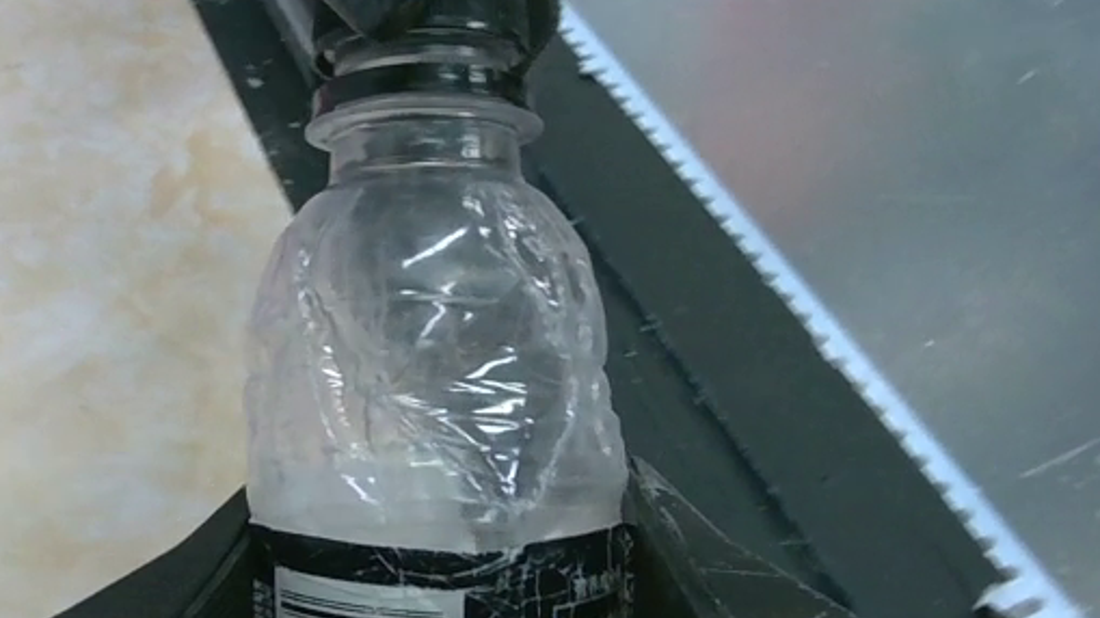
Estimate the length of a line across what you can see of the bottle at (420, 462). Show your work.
Physical size: about 4.7 cm
Endpoints: (248, 466), (624, 458)
Size in the image = sqrt((624 - 248)^2 + (466 - 458)^2) = 376 px
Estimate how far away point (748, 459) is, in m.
0.310
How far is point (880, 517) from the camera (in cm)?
30.0
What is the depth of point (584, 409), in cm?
11.5
